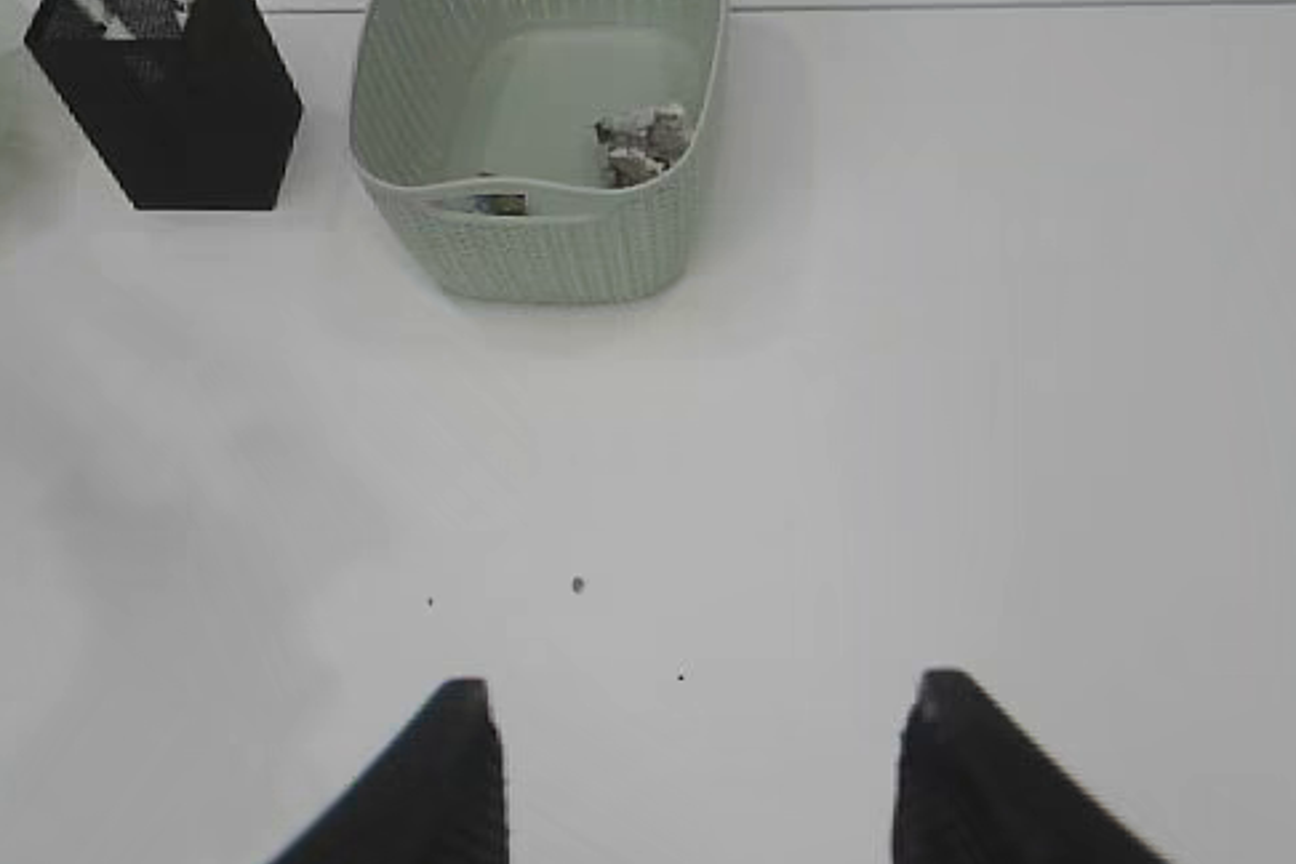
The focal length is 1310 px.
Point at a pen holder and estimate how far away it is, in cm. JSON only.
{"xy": [185, 108], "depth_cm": 58.8}
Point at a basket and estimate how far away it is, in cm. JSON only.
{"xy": [534, 14], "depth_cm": 68.7}
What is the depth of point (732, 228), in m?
0.621
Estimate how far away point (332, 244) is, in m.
0.636
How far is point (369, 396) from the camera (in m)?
0.588
